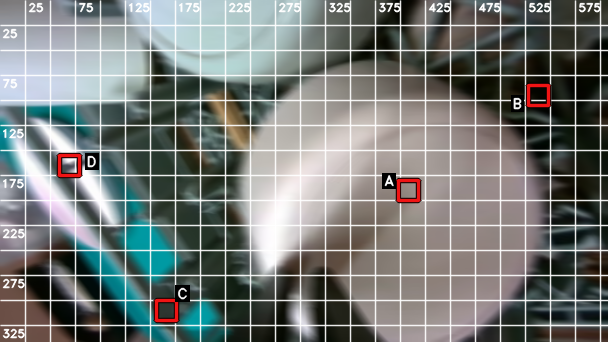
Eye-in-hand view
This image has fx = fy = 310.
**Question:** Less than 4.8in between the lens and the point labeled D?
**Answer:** no

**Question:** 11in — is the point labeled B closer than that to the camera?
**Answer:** yes

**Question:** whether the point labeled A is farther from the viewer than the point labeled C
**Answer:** no

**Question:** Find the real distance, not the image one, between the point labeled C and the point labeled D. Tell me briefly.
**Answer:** I get 4.8in.

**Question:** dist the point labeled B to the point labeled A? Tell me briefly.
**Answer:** Looks like 3.9in.

